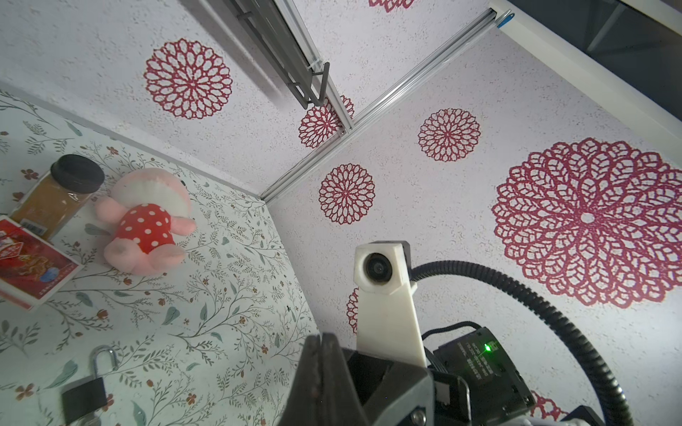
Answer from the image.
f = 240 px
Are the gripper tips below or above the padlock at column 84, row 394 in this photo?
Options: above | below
above
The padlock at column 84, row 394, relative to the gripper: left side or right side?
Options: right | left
left
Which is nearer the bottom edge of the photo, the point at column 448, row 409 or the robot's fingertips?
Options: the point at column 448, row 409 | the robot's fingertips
the point at column 448, row 409
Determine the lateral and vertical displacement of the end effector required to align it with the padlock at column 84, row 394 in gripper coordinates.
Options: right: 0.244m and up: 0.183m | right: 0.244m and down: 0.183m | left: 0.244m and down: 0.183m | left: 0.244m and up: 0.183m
left: 0.244m and down: 0.183m
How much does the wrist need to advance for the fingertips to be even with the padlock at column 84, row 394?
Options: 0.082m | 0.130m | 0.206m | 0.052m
0.082m
